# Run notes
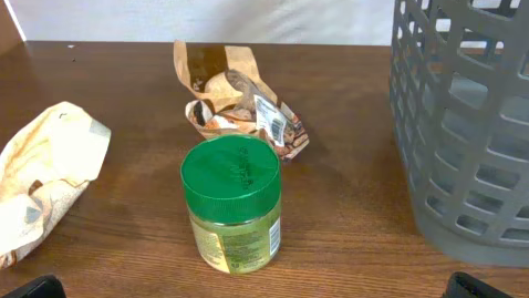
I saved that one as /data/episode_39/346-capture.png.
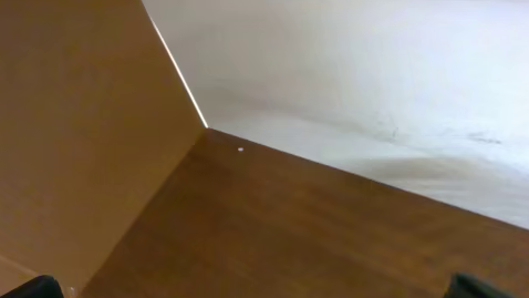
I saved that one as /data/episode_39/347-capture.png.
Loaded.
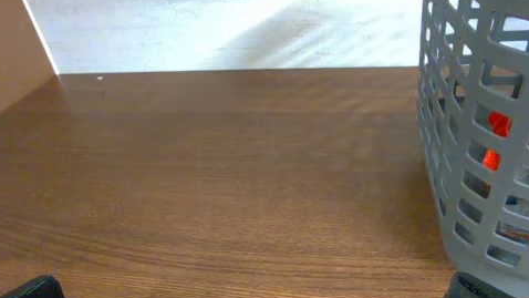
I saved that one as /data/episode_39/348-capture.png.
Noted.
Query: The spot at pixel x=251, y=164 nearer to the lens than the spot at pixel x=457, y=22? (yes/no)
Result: no
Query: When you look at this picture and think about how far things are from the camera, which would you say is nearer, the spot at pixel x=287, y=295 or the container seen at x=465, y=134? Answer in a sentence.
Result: The nearer one is the container seen at x=465, y=134.
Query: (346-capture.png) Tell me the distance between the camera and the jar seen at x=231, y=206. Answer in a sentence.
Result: Its depth is about 0.218 meters.
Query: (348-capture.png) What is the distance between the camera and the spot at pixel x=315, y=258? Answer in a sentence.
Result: It's about 0.295 meters away.
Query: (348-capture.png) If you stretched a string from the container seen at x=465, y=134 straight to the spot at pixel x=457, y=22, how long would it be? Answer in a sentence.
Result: They're about 0.063 meters apart.
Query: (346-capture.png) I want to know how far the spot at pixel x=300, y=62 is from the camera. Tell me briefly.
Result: Approximately 0.551 meters.
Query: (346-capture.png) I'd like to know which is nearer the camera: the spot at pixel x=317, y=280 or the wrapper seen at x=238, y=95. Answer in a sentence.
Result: The spot at pixel x=317, y=280 is closer.
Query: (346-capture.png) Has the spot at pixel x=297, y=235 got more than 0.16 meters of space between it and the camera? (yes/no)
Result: yes
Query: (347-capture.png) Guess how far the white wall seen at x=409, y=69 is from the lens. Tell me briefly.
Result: About 0.432 meters.
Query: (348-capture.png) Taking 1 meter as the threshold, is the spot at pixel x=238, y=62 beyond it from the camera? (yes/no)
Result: no
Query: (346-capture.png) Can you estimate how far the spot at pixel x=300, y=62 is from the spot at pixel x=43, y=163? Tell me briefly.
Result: roughly 0.369 meters
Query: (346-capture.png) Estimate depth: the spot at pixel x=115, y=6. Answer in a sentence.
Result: Its depth is about 0.615 meters.
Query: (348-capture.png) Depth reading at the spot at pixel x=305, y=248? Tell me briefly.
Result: Maybe 0.305 meters.
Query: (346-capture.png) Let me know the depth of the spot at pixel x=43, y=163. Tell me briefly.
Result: Roughly 0.328 meters from the viewpoint.
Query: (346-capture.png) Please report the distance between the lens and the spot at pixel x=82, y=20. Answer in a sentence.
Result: That's 0.639 meters.
